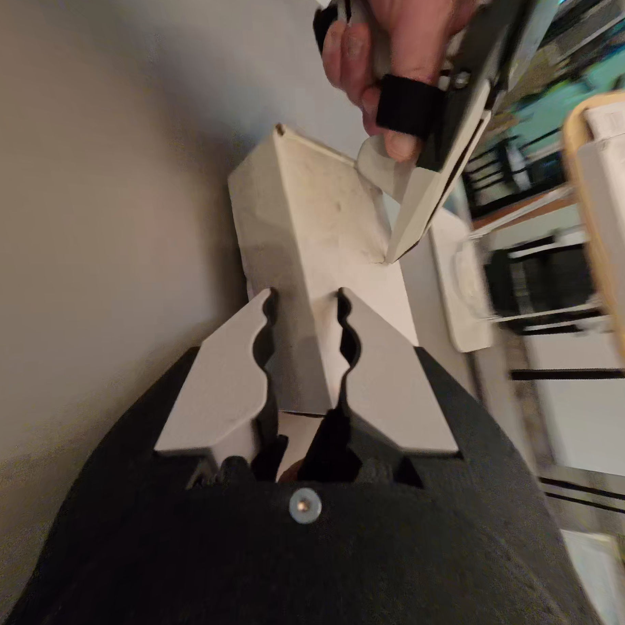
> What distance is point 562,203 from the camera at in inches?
Approximately 81.6 inches.
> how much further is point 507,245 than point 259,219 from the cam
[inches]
Approximately 130.5 inches.
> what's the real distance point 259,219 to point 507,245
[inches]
Approximately 165.2 inches.
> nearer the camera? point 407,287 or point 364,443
Point 364,443.
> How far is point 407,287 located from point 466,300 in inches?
Approximately 6.8 inches.
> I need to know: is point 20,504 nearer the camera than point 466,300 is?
Yes.
